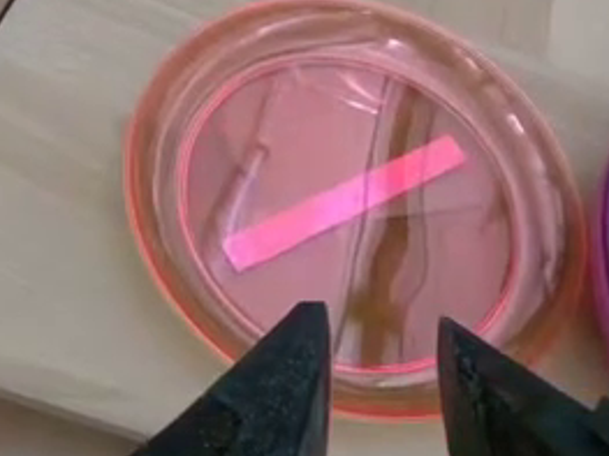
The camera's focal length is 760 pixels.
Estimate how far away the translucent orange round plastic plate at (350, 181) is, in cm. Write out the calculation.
Physical size ≈ 15.4 cm
Edge pixels: (141, 100), (571, 306)
Size in pixels = sqrt((571 - 141)^2 + (306 - 100)^2) = 477 px
Depth = focal length * physical size / size in pixels = 760 * 15.4 / 477 = 24.5 cm
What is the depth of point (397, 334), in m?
0.24
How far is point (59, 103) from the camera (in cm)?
24.9
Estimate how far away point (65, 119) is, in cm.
24.7
